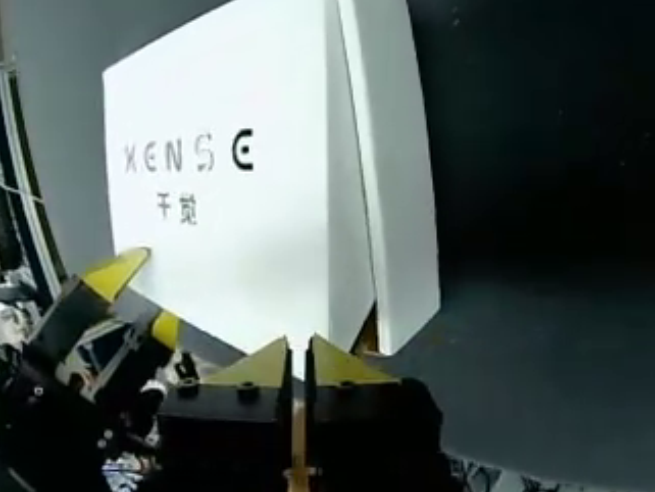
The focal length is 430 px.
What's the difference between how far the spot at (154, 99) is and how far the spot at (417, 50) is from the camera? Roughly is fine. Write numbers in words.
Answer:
Four centimetres.
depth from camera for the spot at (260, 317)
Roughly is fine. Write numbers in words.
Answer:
Seventeen centimetres.
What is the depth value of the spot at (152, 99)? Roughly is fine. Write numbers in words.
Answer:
Nineteen centimetres.
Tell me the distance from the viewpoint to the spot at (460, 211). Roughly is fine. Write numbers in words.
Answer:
Sixteen centimetres.
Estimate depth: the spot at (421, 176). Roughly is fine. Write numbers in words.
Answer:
Fifteen centimetres.
